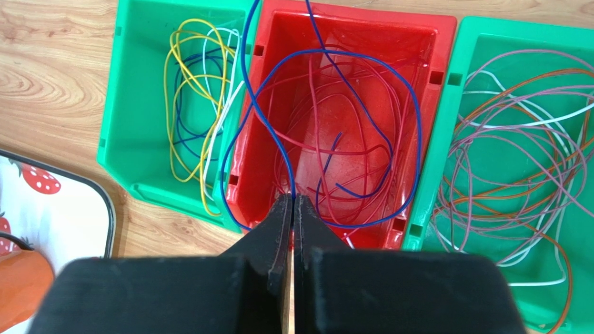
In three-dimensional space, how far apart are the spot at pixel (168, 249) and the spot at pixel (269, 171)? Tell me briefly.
Just about 161 mm.
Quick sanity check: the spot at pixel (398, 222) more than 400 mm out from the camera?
No
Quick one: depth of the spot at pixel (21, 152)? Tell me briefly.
Approximately 381 mm.
